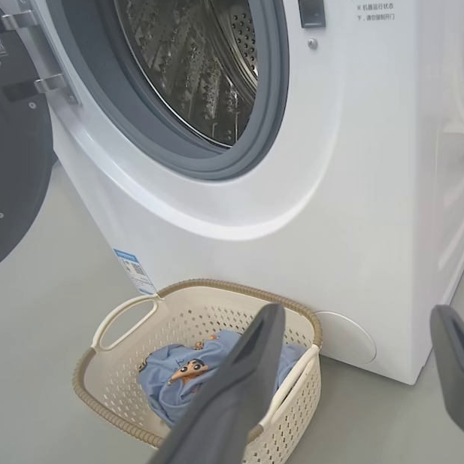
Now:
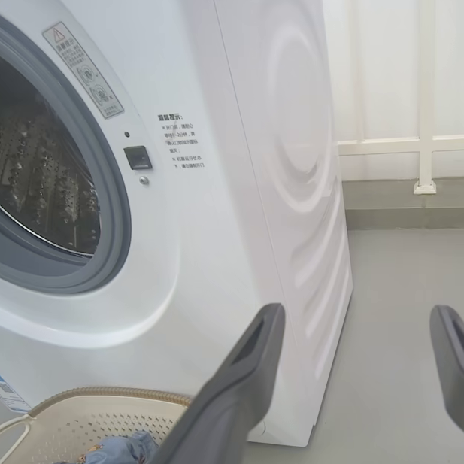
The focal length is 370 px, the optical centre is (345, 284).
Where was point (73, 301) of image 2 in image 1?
[211, 188]
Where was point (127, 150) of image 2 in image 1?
[301, 2]
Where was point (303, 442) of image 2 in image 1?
[411, 380]
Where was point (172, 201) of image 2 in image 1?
[343, 67]
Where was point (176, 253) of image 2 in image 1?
[330, 139]
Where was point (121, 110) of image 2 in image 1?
out of view
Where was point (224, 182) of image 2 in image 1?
[414, 42]
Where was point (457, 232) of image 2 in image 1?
out of view
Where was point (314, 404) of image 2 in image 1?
[429, 344]
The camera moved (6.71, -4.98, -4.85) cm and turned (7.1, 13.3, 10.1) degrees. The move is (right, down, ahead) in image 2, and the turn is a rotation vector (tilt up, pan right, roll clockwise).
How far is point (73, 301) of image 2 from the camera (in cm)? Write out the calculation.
Same point in image 1: (211, 188)
Lens distortion: small
With the camera's turn undone = (211, 188) rotated by (-7.1, -13.3, -10.1) degrees = (94, 262)
Shift in y = 262 - 301 = -39 px
Pixels from centre = 262 - 284 = -22 px
Depth = (focal length * move down - pixels from centre * move ahead) / shift = (370 * (-4.98) - (-22) * (-4.85)) / (-39) = (-1842.6 - 106.7) / (-39) = -1949.3 / (-39) = 50.0 cm
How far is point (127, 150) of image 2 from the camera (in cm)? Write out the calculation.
Same point in image 1: (301, 2)
Lens distortion: small
With the camera's turn undone = (301, 2) rotated by (-7.1, -13.3, -10.1) degrees = (172, 71)
Shift in y = 71 - 150 = -79 px
Pixels from centre = 71 - 284 = -213 px
Depth = (focal length * move down - pixels from centre * move ahead) / shift = (370 * (-4.98) - (-213) * (-4.85)) / (-79) = (-1842.6 - 1033.05) / (-79) = -2875.65 / (-79) = 36.4 cm
